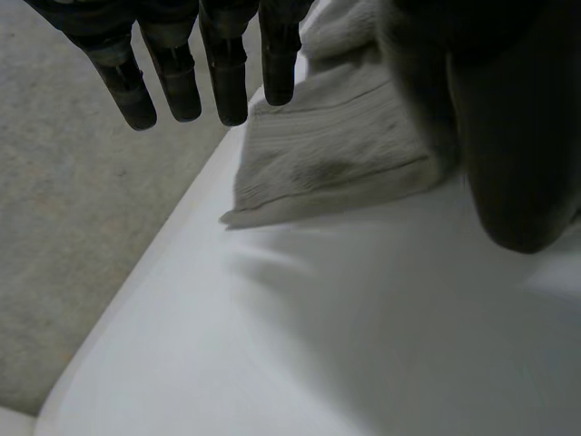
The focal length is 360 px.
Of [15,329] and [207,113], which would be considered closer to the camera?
[15,329]

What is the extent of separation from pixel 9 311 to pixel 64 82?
1.111 ft

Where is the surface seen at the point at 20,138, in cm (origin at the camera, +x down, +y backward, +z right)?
(-11.6, -49.8, -38.2)

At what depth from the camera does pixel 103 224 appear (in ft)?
1.816

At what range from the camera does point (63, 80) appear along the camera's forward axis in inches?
20.57

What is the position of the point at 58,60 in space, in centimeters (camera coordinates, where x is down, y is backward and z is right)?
(-23.6, -51.9, -34.2)

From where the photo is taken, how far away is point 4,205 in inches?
19.32

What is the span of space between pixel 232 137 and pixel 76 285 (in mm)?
334

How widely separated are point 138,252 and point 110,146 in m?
0.174

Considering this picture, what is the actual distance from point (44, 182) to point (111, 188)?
88 millimetres

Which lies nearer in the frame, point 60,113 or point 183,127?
point 60,113

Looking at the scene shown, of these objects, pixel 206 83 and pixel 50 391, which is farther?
pixel 206 83

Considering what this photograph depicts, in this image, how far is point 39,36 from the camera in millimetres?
507

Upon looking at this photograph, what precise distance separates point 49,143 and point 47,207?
0.093 meters

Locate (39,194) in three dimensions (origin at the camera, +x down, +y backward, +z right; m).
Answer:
(-0.038, -0.510, -0.364)

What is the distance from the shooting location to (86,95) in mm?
538

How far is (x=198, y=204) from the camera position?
1.595 ft

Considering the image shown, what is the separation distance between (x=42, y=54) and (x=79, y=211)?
229 millimetres

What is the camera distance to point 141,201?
1.905ft

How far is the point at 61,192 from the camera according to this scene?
52.4 cm

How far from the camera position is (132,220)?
57.4 centimetres
